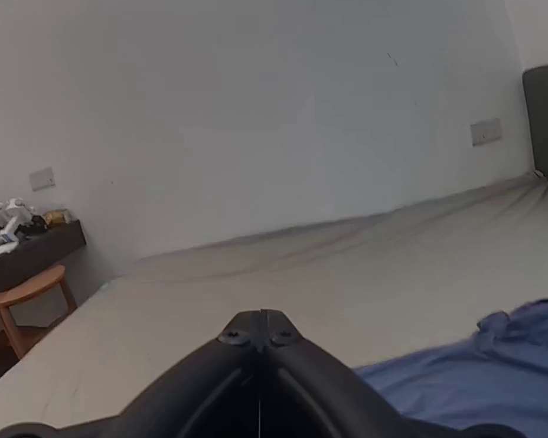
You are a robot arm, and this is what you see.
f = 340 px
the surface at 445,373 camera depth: 0.50 m.
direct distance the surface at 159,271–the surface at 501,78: 1.75 m.
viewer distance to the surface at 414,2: 1.18 m.
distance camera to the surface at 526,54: 1.15 m.
